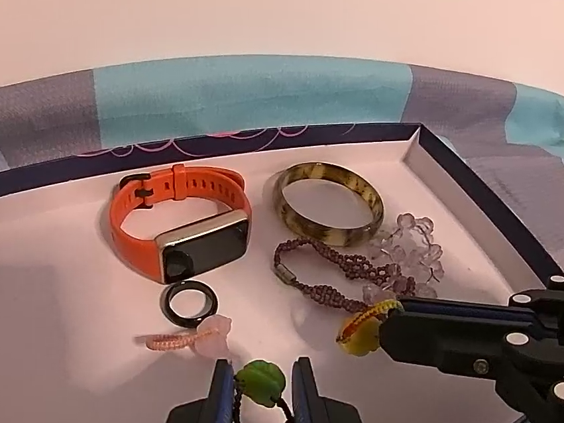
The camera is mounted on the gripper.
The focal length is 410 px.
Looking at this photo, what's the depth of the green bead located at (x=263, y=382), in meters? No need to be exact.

Roughly 0.12 meters.

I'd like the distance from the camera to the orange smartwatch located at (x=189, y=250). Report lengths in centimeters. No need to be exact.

Roughly 17 centimeters.

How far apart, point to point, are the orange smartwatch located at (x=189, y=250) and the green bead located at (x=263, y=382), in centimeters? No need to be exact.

Roughly 7 centimeters.

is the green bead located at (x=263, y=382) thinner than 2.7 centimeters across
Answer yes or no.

Yes.

